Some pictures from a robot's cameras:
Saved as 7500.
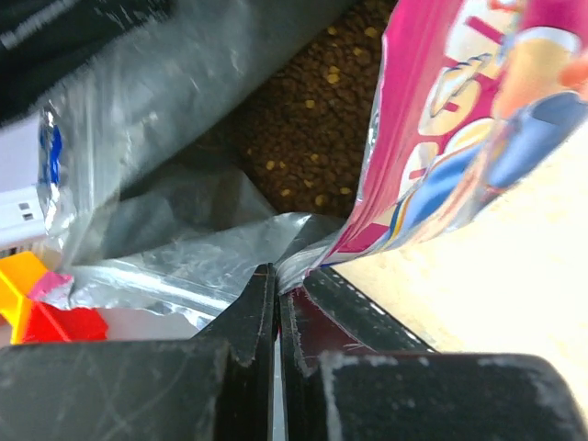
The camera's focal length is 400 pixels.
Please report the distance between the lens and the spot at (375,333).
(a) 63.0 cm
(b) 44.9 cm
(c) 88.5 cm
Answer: b
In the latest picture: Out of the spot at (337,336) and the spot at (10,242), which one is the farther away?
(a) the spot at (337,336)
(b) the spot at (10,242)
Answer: b
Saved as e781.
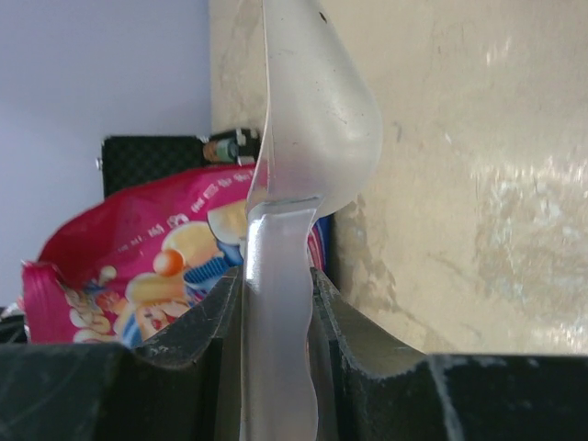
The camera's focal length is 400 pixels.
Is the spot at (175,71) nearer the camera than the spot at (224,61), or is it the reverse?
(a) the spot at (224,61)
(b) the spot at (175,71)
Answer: a
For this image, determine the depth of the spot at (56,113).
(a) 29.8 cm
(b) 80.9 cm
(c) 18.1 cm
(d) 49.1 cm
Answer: b
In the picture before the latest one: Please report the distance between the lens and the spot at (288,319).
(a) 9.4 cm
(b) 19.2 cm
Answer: a
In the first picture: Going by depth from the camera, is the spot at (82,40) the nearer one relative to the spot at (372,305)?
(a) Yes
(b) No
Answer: a
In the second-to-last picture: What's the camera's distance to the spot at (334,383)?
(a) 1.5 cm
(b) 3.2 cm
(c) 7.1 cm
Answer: b
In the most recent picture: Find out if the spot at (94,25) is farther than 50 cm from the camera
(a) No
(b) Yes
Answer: b
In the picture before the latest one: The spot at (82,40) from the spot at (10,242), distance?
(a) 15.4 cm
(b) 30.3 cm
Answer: b
